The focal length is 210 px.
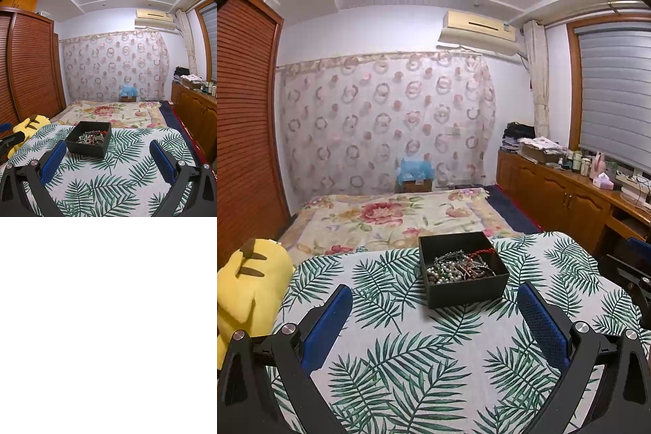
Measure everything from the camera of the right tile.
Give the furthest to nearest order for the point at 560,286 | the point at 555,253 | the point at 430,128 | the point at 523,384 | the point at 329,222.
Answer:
the point at 430,128
the point at 329,222
the point at 555,253
the point at 560,286
the point at 523,384

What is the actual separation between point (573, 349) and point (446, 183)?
226.8 centimetres

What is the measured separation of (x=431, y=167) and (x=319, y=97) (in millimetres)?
1426

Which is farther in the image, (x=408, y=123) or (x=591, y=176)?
(x=408, y=123)

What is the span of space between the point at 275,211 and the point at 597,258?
2175 millimetres

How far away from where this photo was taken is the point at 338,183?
200.6 cm

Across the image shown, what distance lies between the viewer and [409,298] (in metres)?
0.316

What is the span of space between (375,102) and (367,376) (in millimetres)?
2120

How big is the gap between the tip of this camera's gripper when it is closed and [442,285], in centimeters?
15.4

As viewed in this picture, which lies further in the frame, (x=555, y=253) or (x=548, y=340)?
(x=555, y=253)

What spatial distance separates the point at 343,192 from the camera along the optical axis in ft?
6.749

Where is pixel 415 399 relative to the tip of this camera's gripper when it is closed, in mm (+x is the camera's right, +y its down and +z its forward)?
(-24, 169, 39)

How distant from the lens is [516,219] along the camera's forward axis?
46.14 inches

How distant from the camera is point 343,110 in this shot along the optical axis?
1703mm

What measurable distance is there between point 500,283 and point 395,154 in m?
1.975

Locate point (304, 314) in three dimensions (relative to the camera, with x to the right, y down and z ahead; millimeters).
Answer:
(-218, 159, 265)

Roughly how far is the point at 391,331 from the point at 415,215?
3.226ft

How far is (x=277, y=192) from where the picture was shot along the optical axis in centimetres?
98.5

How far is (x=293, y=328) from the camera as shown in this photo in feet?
0.194

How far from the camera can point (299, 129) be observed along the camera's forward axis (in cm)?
164.3

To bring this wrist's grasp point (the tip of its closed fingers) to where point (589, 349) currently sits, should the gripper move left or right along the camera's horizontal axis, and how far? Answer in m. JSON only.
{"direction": "right", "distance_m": 0.056}

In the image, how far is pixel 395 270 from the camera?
0.378 metres

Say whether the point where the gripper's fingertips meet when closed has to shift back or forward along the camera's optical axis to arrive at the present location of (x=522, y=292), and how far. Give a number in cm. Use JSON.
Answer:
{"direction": "back", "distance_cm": 2.6}

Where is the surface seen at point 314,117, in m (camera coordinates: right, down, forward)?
(-1.205, -1.014, 1.643)

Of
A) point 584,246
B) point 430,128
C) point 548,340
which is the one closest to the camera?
point 548,340

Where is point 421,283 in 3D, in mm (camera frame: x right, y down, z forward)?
(-21, 117, 347)
